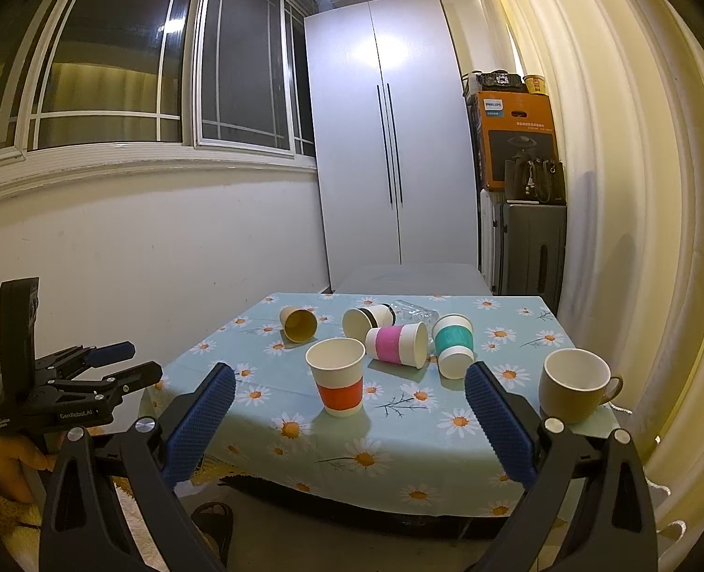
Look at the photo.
the spot at pixel (x=431, y=177) depth estimate	62.4 inches
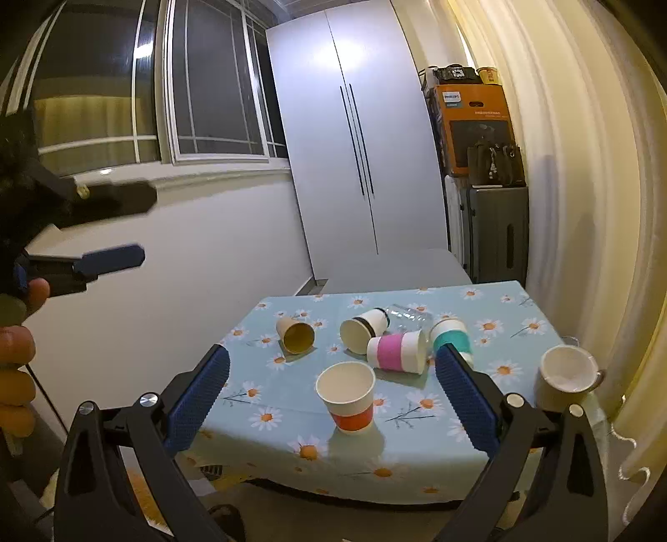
the spot at pixel (x=201, y=278) depth estimate	36.3 inches
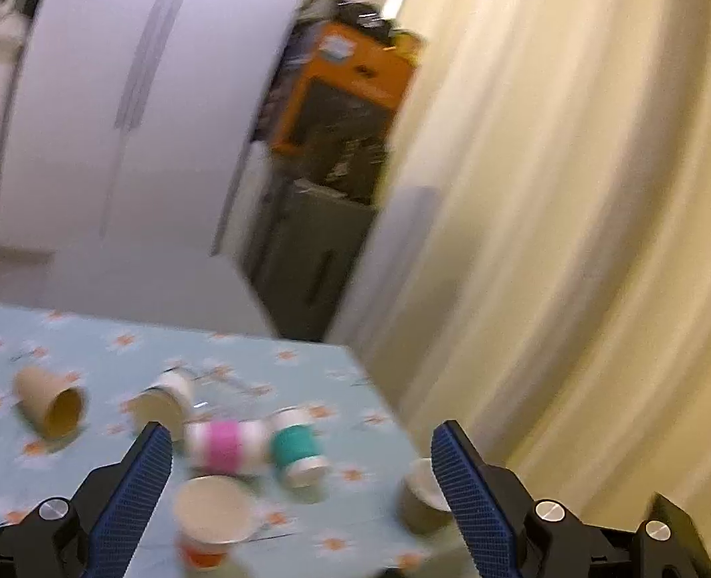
the spot at pixel (x=96, y=573) depth estimate	2.1 inches
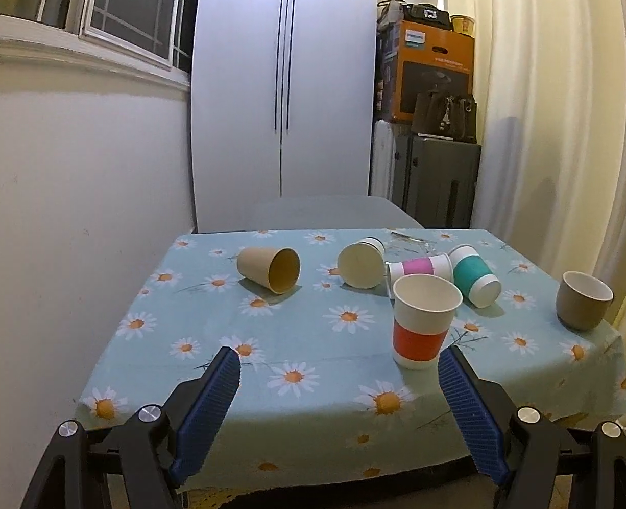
the spot at pixel (x=414, y=388) depth estimate	11.7 inches
